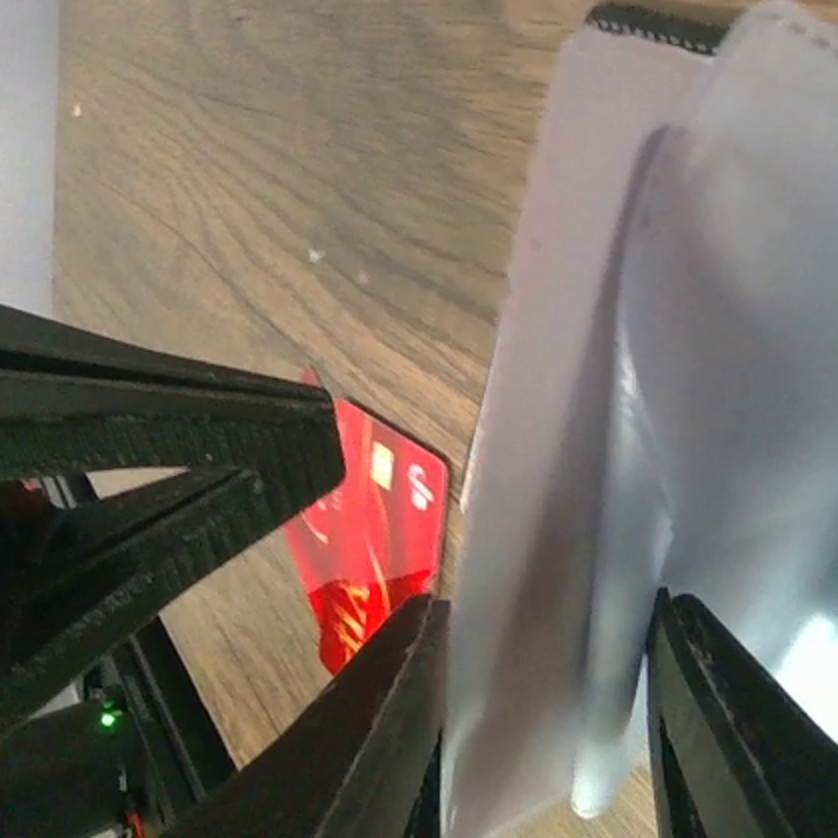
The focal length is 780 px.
distance from fingertips to the red credit card:
13.1 centimetres
